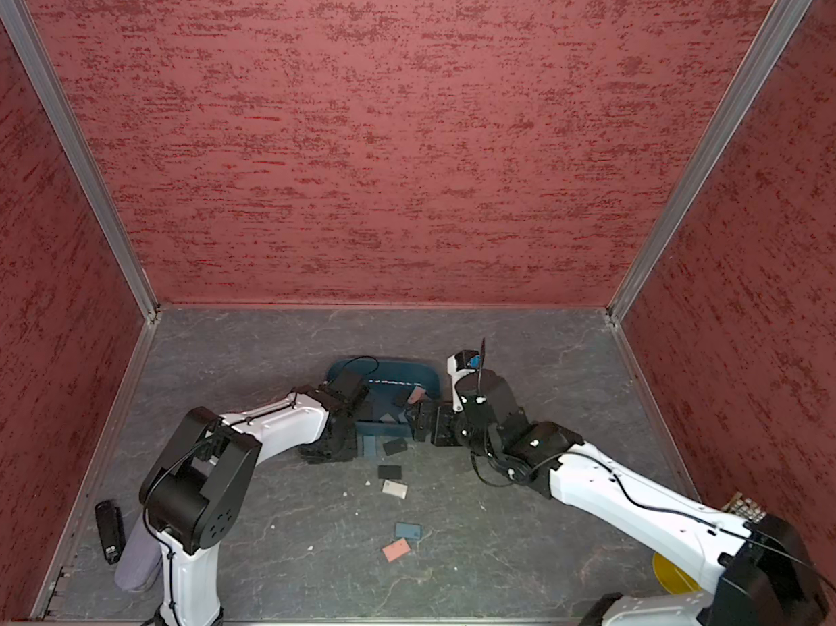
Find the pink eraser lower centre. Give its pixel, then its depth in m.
(400, 548), 0.854 m
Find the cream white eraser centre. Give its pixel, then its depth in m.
(393, 487), 0.927 m
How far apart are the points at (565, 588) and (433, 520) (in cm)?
24.1
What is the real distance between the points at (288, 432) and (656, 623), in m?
0.482
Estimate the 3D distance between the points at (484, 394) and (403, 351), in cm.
54.7
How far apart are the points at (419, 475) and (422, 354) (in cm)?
30.5
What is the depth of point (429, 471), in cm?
95.9
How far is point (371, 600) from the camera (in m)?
0.809
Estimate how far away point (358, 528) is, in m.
0.882
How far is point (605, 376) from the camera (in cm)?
110.9
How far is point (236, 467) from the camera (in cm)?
51.0
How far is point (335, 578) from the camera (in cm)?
83.2
